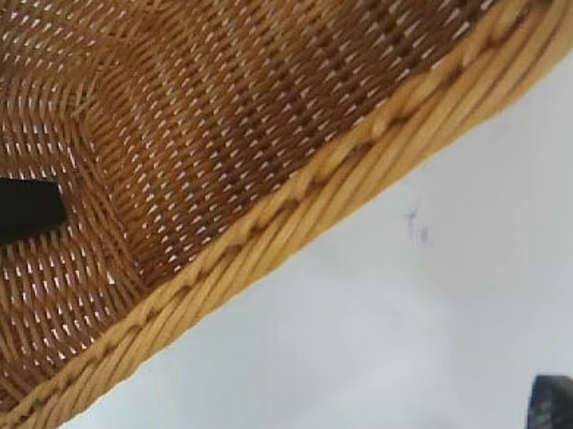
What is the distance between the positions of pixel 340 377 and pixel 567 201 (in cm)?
12.3

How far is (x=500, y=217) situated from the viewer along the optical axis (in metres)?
0.280

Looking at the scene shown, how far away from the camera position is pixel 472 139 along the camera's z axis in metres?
0.286

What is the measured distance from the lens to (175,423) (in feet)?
1.304

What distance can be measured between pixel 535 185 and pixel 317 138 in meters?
0.092

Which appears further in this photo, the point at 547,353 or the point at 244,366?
the point at 244,366

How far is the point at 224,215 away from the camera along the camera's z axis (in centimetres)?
35.2

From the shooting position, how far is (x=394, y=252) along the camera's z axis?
0.309 metres

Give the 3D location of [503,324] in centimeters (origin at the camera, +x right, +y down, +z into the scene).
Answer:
(8.0, 4.1, 28.1)

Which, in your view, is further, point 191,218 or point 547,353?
point 191,218

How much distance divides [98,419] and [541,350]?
0.274m

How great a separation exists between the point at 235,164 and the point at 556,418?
0.252m

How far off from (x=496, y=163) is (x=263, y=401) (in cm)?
15.9

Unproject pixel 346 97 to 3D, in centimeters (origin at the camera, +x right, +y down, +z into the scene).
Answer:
(2.5, -4.8, 31.2)

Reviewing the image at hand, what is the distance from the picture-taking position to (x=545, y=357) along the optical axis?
273 millimetres

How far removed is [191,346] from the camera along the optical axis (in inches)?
15.18

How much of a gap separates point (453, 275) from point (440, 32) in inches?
3.64

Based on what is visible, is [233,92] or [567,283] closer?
[567,283]

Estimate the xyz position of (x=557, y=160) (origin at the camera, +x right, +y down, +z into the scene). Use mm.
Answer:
(94, -19, 267)

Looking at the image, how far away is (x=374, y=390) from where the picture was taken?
1.045 ft

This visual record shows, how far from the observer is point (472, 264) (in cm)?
28.8
